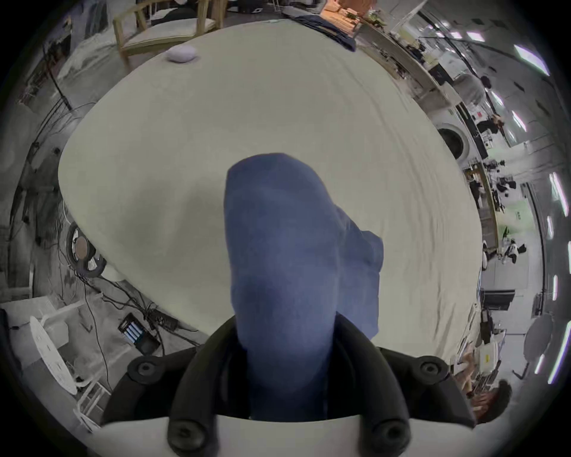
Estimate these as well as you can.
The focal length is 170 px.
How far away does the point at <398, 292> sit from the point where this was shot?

24.9 cm

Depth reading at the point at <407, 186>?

29.0 cm

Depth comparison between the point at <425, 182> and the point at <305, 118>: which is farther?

the point at <425, 182>

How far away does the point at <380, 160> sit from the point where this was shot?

26.7 cm

